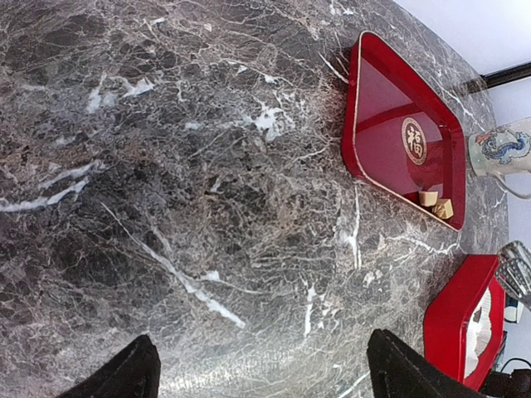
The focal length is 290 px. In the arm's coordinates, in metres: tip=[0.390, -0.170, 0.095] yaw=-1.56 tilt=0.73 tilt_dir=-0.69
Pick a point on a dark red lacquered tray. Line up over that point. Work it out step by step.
Dark red lacquered tray: at (402, 145)
Going straight down, the gripper lands at: (197, 304)
Gap right in the picture ≈ 0.216 m
Gap up in the picture ≈ 0.131 m
Picture right, in the arm's axes = (cos(yaw), sin(yaw)) = (cos(-1.56), sin(-1.56)) = (0.011, -1.000)
Picture up, in the arm's axes = (-sin(yaw), cos(yaw)) = (1.000, 0.011)
Move = gap right · picture right + gap up · picture up = 0.216 · (0.011, -1.000) + 0.131 · (1.000, 0.011) = (0.133, -0.215) m
New position = tip + move = (0.390, -0.170) + (0.133, -0.215) = (0.523, -0.385) m
Distance to move = √(0.133² + (-0.215)²) = 0.253 m
Lined up before moving (within 0.02 m)? 0.253 ≥ 0.02, so no
